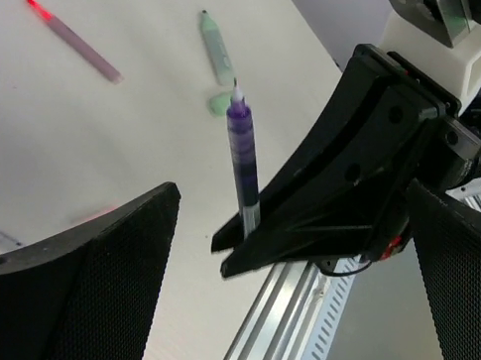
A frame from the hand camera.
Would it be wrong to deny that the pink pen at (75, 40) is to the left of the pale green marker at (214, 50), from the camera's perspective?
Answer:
yes
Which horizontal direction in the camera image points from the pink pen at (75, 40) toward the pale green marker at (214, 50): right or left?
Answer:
right
